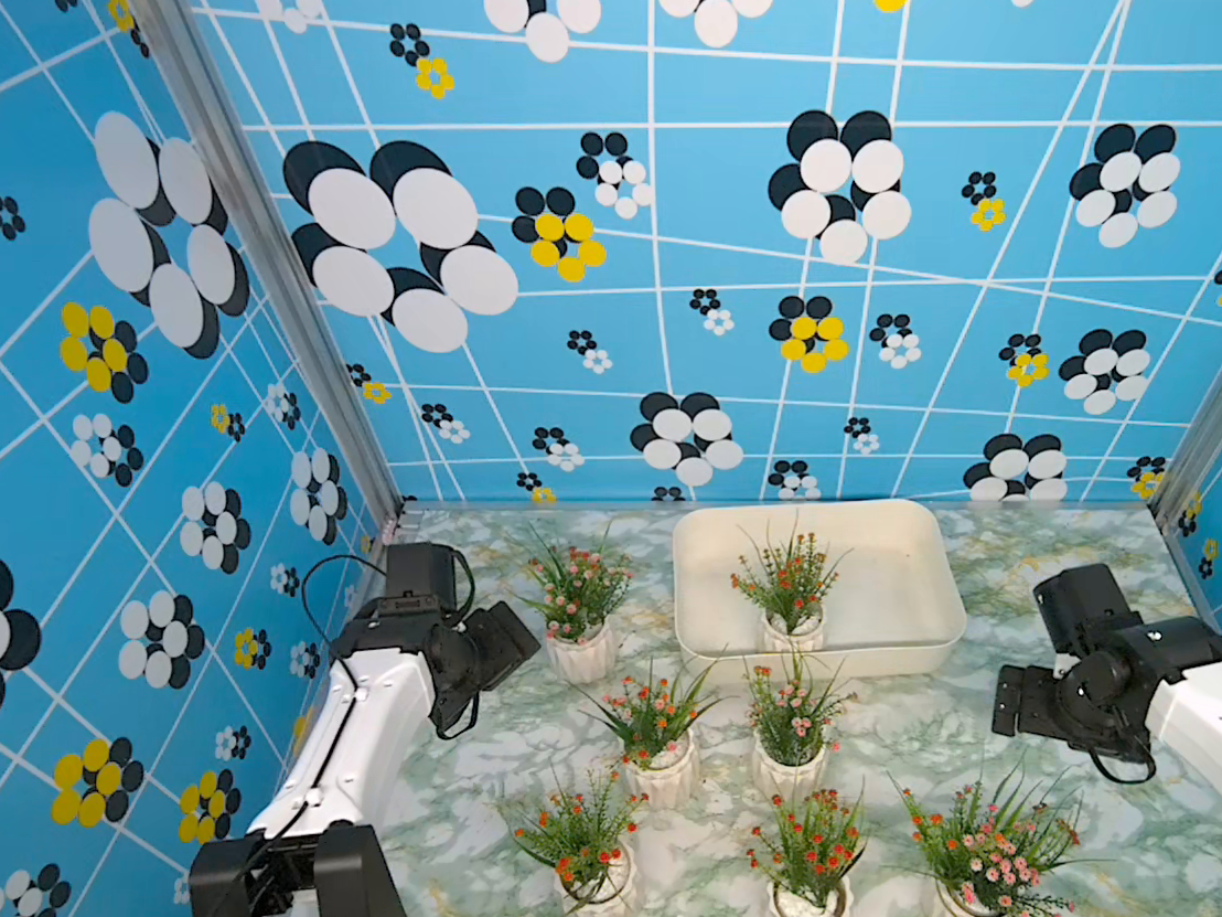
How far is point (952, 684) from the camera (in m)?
1.04
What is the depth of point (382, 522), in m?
1.26
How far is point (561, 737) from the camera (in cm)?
98.9
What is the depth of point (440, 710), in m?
0.79
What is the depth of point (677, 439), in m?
1.19
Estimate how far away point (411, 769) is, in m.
0.97
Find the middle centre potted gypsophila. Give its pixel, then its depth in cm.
(792, 711), 86.2 cm
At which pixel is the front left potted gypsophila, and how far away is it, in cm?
(586, 839), 78.8 cm
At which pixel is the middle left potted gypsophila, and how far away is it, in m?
(654, 720), 0.849 m
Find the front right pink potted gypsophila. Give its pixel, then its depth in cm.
(996, 859), 73.4 cm
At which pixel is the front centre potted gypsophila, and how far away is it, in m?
(811, 853), 0.740 m
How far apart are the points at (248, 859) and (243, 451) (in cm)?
62.4
